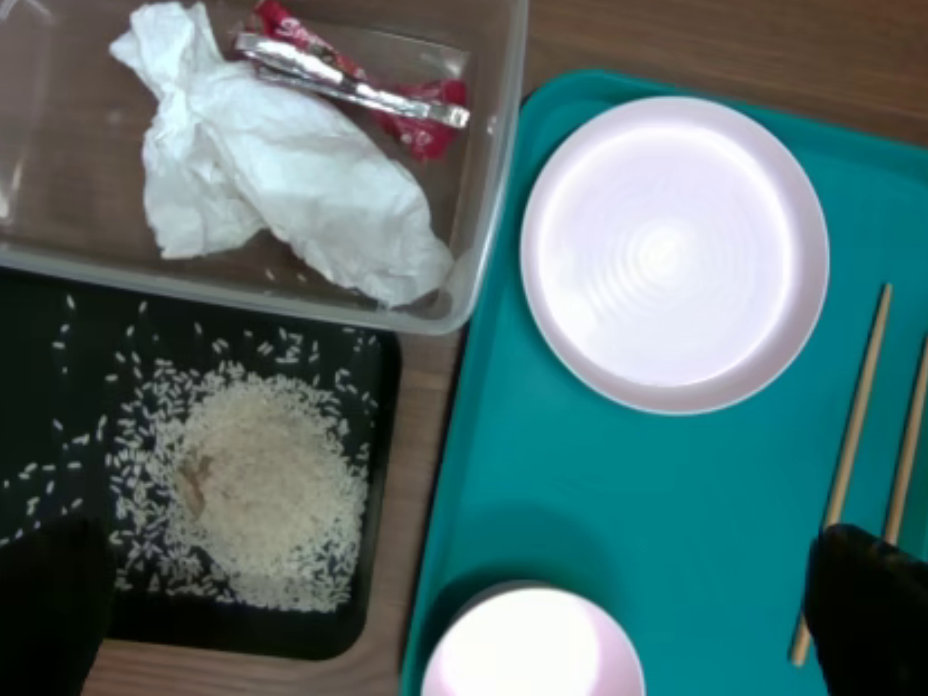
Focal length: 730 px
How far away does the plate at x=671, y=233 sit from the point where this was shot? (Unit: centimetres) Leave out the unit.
44.4
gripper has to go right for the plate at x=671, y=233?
Yes.
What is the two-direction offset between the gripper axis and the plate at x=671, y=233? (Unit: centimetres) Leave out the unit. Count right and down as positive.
[12.6, 9.0]
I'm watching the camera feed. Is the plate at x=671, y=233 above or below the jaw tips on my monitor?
Above.
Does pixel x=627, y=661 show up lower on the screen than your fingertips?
Yes.
